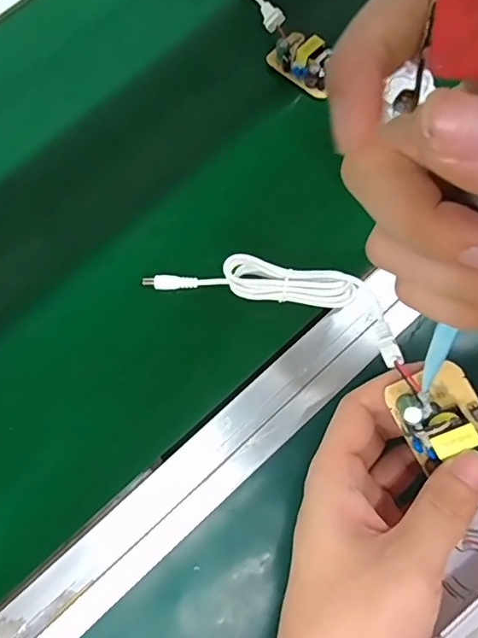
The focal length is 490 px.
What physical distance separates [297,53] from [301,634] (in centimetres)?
37.4

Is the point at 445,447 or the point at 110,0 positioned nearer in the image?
the point at 445,447

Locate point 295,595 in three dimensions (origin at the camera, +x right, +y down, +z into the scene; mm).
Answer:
(23, 115, 211)

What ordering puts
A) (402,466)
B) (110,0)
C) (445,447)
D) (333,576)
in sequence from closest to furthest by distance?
(333,576), (445,447), (402,466), (110,0)

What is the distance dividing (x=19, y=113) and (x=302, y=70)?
0.959ft

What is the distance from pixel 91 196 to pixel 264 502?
14.77 inches

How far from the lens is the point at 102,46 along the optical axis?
47.6cm

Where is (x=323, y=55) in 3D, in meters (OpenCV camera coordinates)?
(0.064, -0.201, 0.378)

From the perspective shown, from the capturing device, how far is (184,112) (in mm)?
496

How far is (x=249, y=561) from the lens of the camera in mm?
286

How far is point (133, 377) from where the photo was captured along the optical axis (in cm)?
51.7

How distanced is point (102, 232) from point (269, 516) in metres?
0.360

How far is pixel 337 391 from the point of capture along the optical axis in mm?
318

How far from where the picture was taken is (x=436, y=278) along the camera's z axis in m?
0.150

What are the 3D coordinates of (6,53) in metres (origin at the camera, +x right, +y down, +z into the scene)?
(-0.229, -0.261, 0.461)

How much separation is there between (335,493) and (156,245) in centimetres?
38.0

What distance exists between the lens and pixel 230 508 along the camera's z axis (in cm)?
29.3

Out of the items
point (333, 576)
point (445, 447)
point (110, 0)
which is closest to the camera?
point (333, 576)

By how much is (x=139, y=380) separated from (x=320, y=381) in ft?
0.809

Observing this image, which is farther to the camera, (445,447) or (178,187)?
(178,187)

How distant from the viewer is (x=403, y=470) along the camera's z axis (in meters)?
0.264

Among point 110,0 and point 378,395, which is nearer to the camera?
point 378,395

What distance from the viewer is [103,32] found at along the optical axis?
1.543ft
